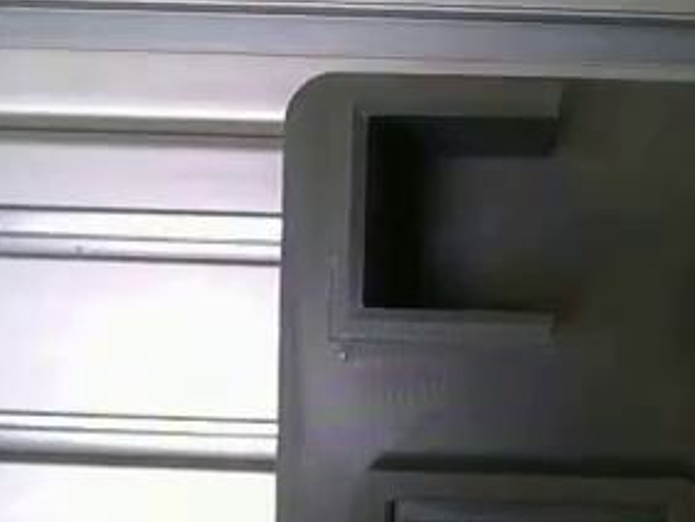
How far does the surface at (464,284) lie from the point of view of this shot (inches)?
7.0 in
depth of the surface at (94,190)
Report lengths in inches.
7.7 in
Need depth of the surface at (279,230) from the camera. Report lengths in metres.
0.190 m
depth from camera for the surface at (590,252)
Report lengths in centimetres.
17.5 cm
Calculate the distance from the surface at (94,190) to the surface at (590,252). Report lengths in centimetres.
9.5 cm
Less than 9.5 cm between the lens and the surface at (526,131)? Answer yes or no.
No
